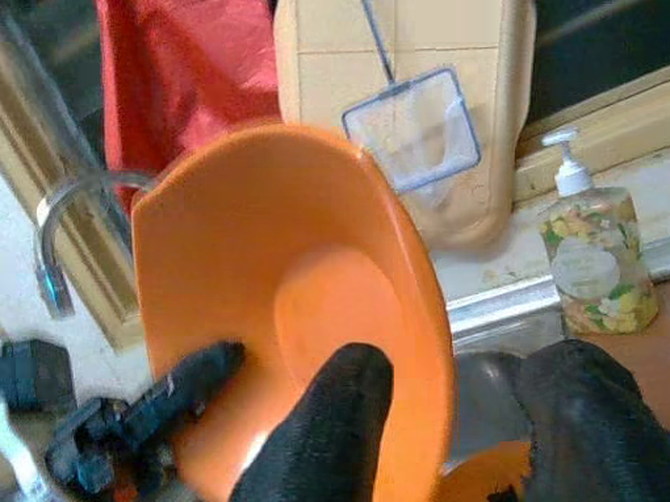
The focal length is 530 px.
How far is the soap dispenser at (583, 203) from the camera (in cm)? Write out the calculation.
True size: about 17.9 cm
Edges: (565, 128), (614, 333)
Size in the image = sqrt((614 - 565)^2 + (333 - 128)^2) = 211 px
Depth = focal length * true size / size in the image = 530 * 17.9 / 211 = 45.0 cm
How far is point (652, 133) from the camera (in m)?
0.522
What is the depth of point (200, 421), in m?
0.305
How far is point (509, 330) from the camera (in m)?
0.559
